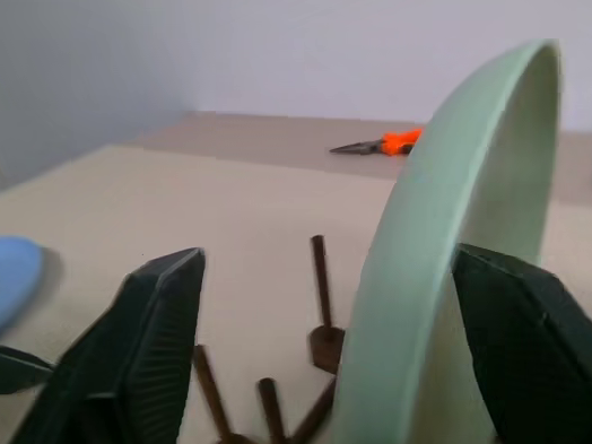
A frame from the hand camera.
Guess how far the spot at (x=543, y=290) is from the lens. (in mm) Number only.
73
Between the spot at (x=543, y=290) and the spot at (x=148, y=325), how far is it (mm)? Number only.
63
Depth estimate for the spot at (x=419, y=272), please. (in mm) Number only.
86
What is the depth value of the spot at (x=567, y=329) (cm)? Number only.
6.6
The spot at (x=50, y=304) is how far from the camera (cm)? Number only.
38.0
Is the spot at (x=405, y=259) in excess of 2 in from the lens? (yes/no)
yes
